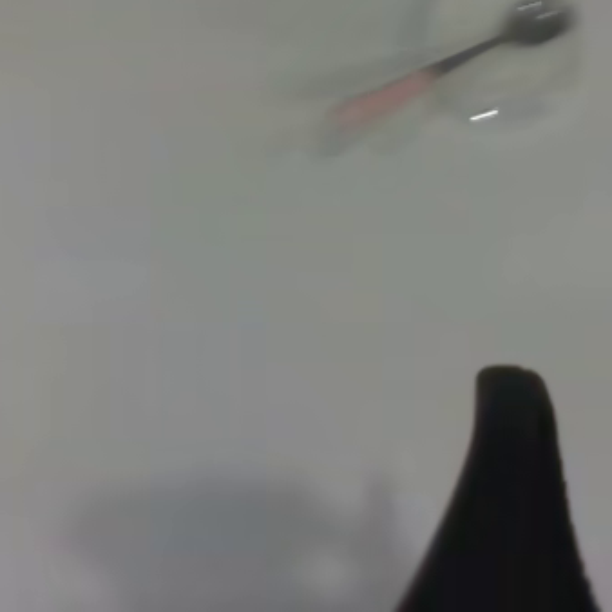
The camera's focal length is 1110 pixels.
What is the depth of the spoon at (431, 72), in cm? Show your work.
True size ~ 13.5 cm
Endpoints: (333, 122), (568, 5)
Size in pixels = sqrt((568 - 333)**2 + (122 - 5)**2) = 263 px
Depth = focal length * true size / size in pixels = 1110 * 13.5 / 263 = 57.0 cm
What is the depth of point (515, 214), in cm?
53.6
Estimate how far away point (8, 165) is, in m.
0.523
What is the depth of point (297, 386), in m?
0.506
